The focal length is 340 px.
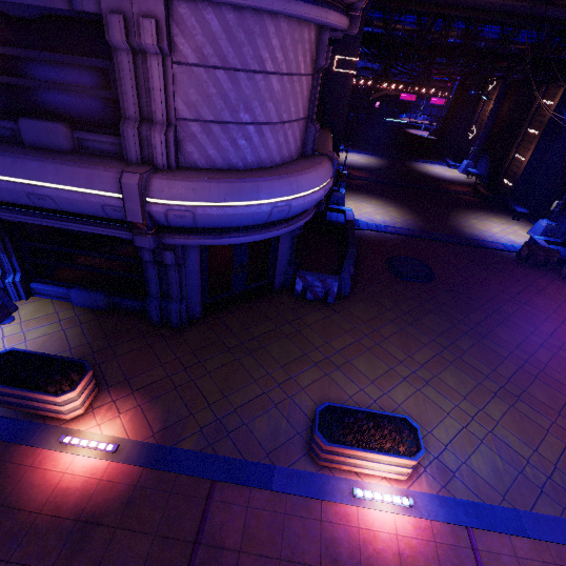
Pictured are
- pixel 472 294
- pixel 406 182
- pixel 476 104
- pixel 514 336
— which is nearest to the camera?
pixel 514 336

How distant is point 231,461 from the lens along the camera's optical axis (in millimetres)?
6996

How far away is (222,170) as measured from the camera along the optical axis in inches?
306

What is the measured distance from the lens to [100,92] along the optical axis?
23.5ft

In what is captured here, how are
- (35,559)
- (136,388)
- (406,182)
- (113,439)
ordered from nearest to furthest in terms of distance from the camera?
(35,559) → (113,439) → (136,388) → (406,182)

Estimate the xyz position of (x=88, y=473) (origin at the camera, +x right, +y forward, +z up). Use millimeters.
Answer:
(-3773, 6514, -3709)

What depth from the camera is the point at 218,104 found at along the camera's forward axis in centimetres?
711

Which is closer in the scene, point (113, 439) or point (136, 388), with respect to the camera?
point (113, 439)

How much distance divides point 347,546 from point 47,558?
501cm

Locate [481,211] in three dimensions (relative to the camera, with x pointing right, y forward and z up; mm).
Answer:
(12793, 21795, 4583)

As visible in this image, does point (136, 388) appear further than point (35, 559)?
Yes

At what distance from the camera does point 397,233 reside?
17.4 metres

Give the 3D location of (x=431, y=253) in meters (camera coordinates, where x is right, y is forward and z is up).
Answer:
(7.10, 16.09, 1.43)

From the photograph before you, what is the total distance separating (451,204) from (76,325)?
2226 cm

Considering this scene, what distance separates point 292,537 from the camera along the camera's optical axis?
6.04 m

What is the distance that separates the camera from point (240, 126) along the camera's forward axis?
24.6 ft

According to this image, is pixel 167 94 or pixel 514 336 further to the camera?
pixel 514 336

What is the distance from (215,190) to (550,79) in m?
18.9

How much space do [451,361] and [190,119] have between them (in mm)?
9655

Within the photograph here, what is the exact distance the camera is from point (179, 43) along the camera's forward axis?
6.38m

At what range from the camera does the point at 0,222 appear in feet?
29.5

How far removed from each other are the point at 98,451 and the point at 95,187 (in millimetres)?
5469

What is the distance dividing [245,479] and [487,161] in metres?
31.6
